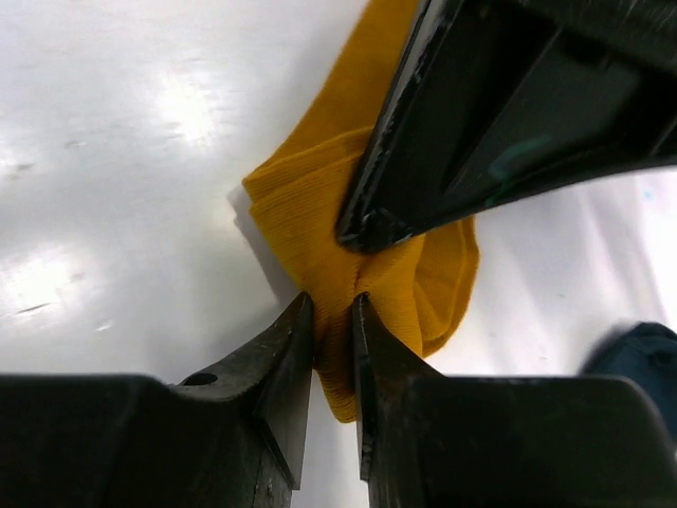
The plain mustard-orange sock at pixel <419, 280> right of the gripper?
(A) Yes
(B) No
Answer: (A)
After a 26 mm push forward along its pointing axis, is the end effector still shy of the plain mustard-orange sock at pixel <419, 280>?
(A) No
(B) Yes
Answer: (A)
